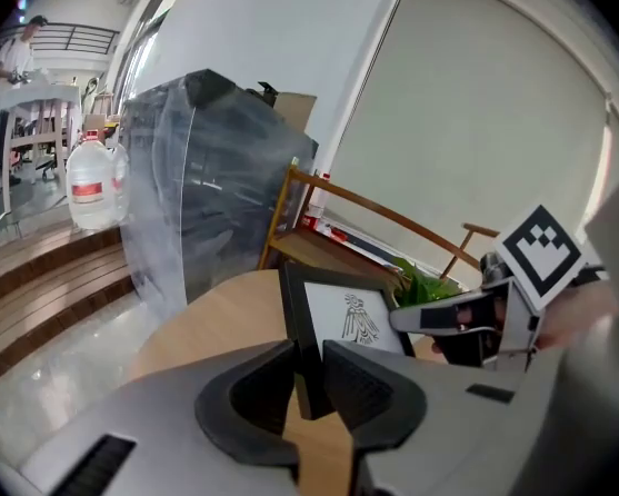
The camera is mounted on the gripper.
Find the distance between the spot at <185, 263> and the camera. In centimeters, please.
29.8

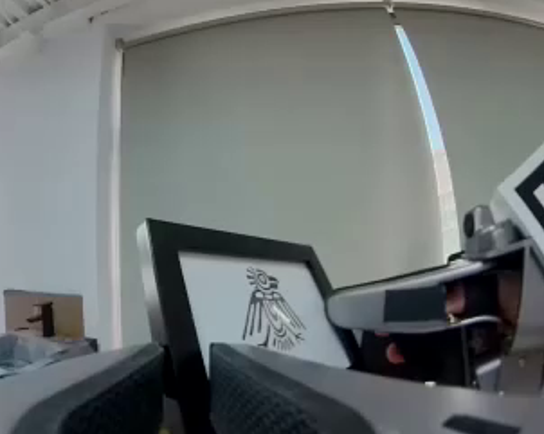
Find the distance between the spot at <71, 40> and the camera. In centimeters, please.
126.5

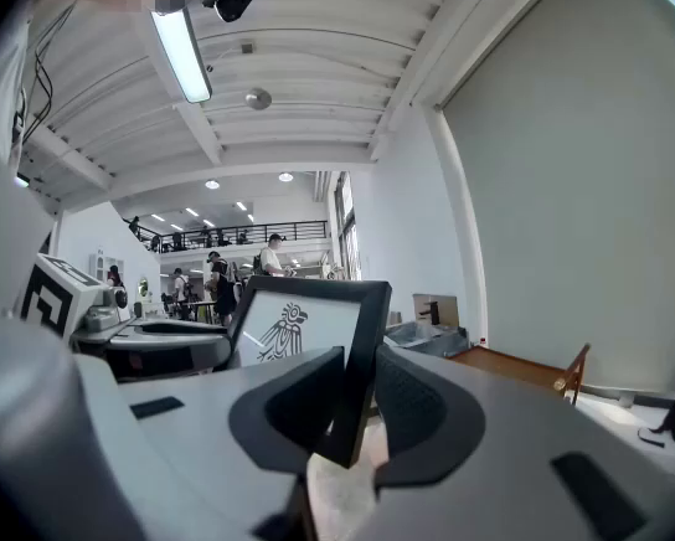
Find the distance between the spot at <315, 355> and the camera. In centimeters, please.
9.7

